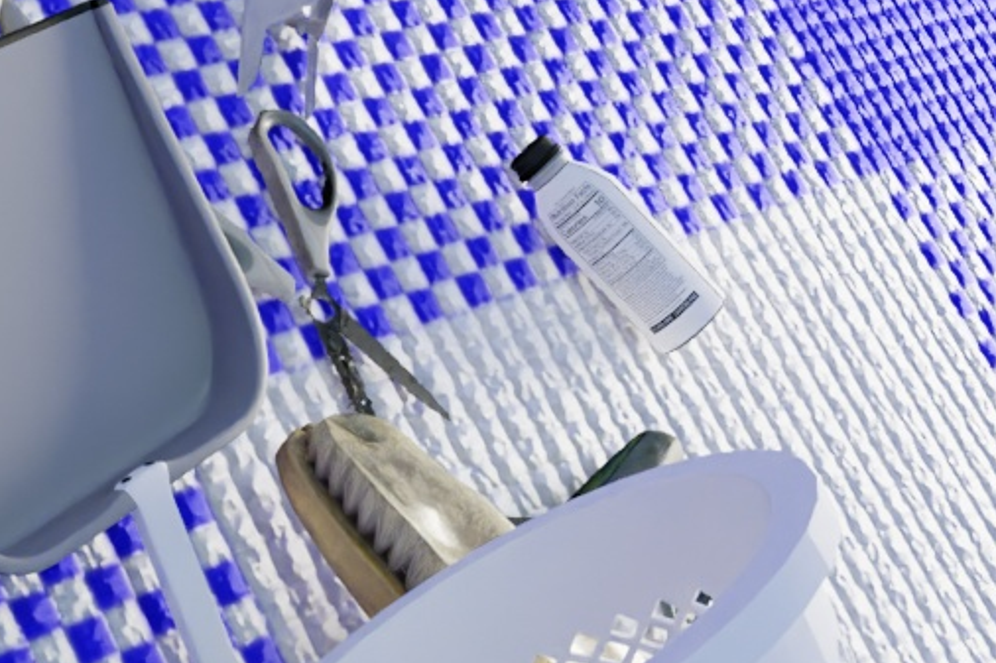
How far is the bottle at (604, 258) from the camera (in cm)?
84.0
